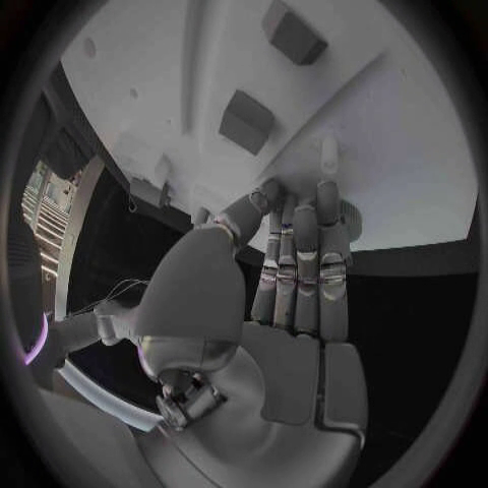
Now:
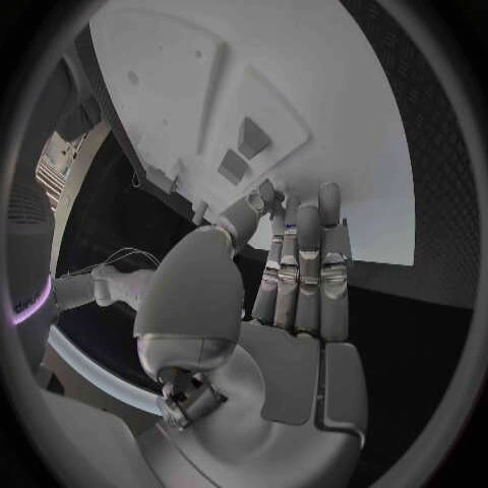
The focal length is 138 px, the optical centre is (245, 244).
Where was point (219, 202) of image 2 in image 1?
[219, 204]
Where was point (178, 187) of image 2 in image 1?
[171, 199]
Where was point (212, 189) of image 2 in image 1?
[213, 188]
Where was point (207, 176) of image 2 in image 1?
[203, 168]
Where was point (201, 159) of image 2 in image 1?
[192, 141]
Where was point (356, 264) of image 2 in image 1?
[399, 251]
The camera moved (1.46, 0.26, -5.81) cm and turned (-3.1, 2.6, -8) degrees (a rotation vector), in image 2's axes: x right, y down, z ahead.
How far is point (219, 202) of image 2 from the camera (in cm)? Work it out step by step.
In image 1: (219, 204)
Lens distortion: too large to triangulate
Estimated depth ≈ 23.0 cm
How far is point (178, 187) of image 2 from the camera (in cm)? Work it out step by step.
In image 1: (171, 199)
Lens distortion: too large to triangulate
Estimated depth ≈ 28.5 cm
